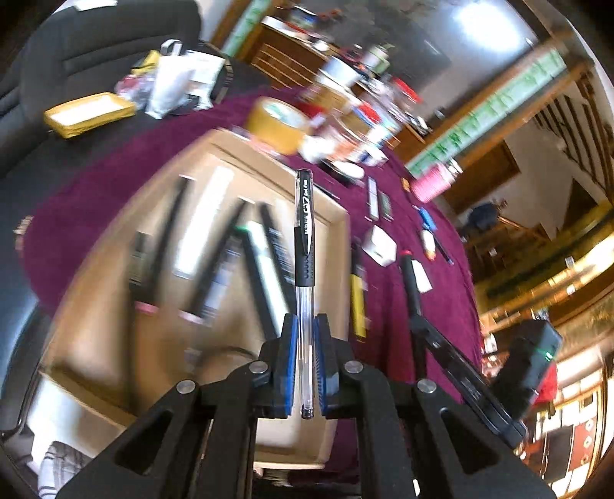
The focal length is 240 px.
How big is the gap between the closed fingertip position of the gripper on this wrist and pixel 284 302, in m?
0.088

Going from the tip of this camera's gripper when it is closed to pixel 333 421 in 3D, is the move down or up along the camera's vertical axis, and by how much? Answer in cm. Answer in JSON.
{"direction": "down", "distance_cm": 9.8}

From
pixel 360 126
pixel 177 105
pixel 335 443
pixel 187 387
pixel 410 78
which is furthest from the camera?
pixel 410 78

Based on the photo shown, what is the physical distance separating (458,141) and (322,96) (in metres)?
1.300

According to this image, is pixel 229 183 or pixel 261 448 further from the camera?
pixel 229 183

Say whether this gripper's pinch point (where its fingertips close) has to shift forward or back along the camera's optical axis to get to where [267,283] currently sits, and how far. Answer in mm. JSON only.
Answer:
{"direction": "forward", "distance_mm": 85}

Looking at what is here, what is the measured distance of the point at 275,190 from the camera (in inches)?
11.87

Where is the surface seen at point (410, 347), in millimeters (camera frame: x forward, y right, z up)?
(329, 166, -142)

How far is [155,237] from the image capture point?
17.8 cm

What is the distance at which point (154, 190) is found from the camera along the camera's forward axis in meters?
0.171

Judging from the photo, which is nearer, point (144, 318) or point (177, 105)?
point (144, 318)

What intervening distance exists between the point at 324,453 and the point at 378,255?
299 millimetres

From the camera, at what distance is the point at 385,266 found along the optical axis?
387 millimetres

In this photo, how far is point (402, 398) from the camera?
0.066 meters

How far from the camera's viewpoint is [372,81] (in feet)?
3.196

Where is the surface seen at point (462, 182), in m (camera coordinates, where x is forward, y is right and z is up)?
(4.074, 3.387, 1.632)

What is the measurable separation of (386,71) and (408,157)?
0.572 metres

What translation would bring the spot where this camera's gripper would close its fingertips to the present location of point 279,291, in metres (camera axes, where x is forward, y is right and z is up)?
(0.089, -0.024, 0.003)

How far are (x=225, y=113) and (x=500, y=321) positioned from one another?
8.851 ft

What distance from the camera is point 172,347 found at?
0.482 feet

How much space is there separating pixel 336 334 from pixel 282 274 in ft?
0.254

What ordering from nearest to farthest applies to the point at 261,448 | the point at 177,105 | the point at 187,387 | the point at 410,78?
the point at 187,387 < the point at 261,448 < the point at 177,105 < the point at 410,78

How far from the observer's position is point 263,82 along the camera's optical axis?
1.006 meters

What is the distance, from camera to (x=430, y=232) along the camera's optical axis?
0.601m

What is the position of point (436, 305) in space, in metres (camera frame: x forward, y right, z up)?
(0.447, 0.281, -0.103)

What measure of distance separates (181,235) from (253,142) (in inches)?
7.85

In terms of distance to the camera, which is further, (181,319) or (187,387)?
(181,319)
